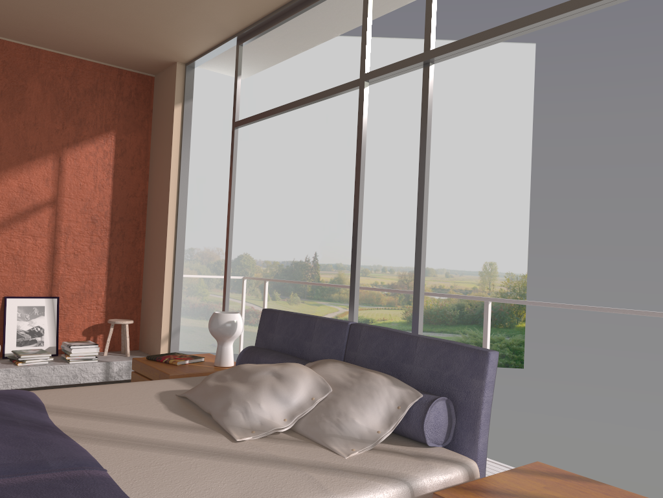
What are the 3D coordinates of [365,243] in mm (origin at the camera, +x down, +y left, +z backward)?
(-215, -1329, -22444)

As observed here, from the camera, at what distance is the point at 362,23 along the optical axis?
140 inches

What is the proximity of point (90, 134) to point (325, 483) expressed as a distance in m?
4.93

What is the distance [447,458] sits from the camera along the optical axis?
2.04 meters

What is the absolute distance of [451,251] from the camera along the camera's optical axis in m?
22.3

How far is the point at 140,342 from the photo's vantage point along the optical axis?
19.5 feet

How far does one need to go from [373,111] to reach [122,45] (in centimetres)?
1806

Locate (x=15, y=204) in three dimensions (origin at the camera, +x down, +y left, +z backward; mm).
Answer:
(-407, 2901, -5267)

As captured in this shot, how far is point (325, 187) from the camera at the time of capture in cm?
2256

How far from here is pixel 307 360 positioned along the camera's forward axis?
293 cm

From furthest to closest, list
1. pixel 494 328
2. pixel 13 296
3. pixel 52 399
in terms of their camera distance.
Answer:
pixel 494 328
pixel 13 296
pixel 52 399

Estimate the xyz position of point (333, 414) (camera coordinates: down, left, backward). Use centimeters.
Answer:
(64, -1, -222)

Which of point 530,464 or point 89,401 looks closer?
point 530,464

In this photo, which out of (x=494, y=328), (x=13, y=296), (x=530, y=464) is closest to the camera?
(x=530, y=464)

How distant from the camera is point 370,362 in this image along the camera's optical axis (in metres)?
2.68

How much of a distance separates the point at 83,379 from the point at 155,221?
1.66m

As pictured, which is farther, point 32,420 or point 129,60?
point 129,60

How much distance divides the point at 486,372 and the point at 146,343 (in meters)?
4.41

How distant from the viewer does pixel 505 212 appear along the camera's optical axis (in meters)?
22.4

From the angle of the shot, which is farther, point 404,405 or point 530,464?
point 404,405

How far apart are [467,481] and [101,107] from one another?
5157 millimetres

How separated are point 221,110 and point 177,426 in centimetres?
2171

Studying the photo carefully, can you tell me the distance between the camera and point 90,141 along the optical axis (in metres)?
5.67
